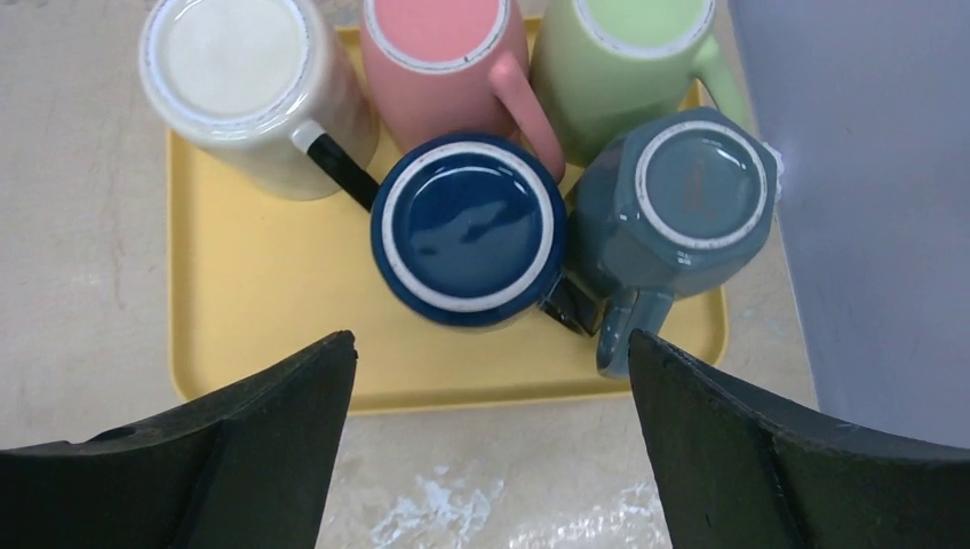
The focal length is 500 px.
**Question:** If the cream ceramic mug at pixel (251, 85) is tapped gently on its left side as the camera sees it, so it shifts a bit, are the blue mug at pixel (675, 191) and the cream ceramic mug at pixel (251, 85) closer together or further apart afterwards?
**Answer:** closer together

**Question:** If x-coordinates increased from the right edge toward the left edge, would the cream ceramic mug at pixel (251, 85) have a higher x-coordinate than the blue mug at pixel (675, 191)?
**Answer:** yes

